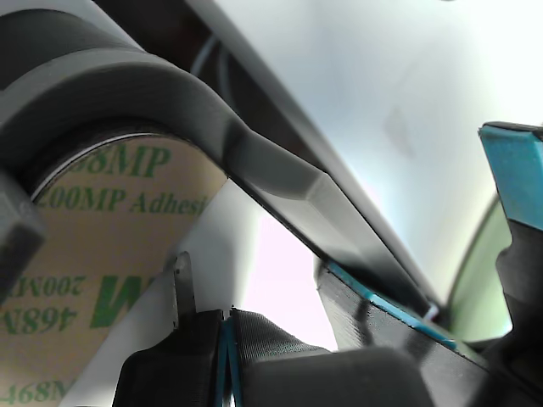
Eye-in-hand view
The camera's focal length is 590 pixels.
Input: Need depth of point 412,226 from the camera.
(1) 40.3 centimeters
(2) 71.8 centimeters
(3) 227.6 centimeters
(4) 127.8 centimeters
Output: 1
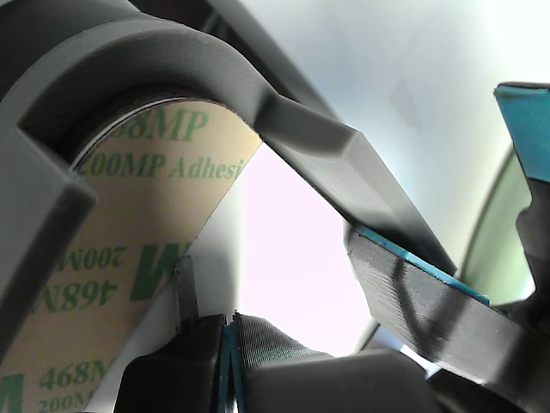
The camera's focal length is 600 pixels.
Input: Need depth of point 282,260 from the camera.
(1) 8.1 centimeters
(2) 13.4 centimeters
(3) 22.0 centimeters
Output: 2
